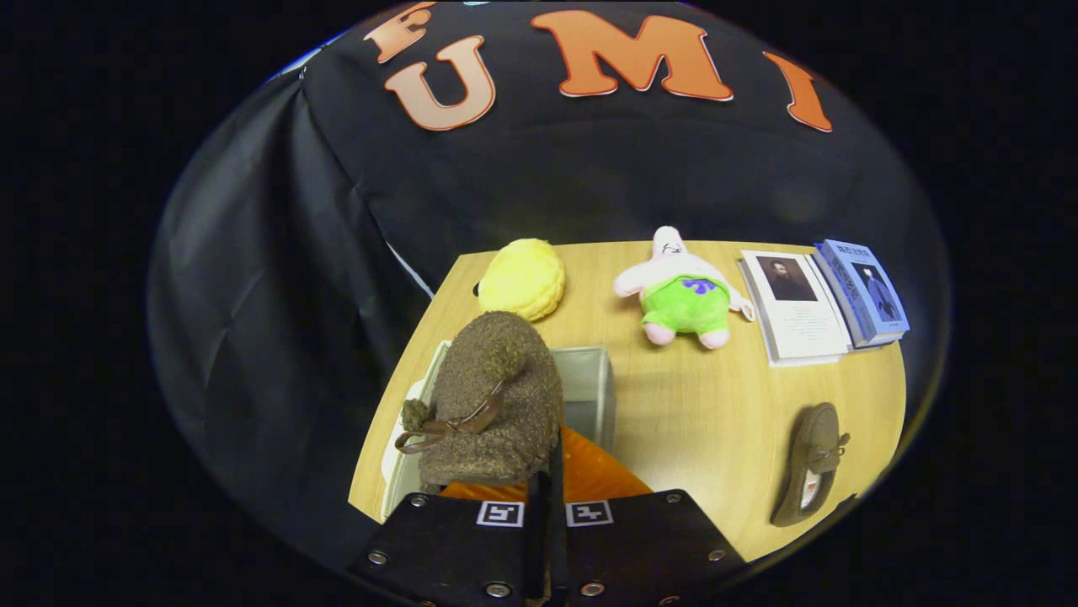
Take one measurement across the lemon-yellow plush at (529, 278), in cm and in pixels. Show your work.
Actual size: about 13.5 cm
Edges: (486, 269), (564, 287)
Size in the image = sqrt((564 - 486)^2 + (287 - 269)^2) = 80 px
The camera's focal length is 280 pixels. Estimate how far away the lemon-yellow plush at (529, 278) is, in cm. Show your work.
Distance from the camera = focal length * actual size / size in the image = 280 * 13.5 / 80 = 47.2 cm
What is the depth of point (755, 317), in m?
0.381
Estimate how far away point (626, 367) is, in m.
0.397
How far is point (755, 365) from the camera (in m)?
0.331
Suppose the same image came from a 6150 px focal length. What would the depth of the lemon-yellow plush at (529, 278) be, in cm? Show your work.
Distance from the camera = focal length * actual size / size in the image = 6150 * 13.5 / 80 = 1037.8 cm
